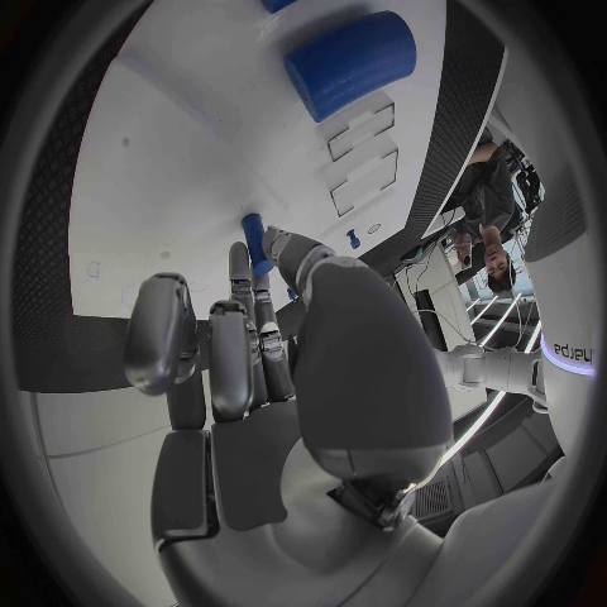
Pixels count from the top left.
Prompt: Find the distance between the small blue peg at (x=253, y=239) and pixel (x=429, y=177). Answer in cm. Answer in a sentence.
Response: Pixel (x=429, y=177) lies at a distance from the small blue peg at (x=253, y=239) of about 26.9 centimeters.

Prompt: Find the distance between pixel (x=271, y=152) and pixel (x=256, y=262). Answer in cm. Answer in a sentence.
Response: Pixel (x=256, y=262) lies at a distance from pixel (x=271, y=152) of about 6.3 centimeters.

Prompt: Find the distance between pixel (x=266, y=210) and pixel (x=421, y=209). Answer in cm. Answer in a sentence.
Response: Pixel (x=421, y=209) lies at a distance from pixel (x=266, y=210) of about 32.6 centimeters.

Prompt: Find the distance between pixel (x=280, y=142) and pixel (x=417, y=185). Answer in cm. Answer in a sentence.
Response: Pixel (x=417, y=185) lies at a distance from pixel (x=280, y=142) of about 22.3 centimeters.

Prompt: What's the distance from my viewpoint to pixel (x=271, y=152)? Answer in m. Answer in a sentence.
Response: The depth of pixel (x=271, y=152) is 0.096 meters.

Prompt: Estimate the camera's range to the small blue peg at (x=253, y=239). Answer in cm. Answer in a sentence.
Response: The small blue peg at (x=253, y=239) has a depth from the camera of 12.5 centimeters.

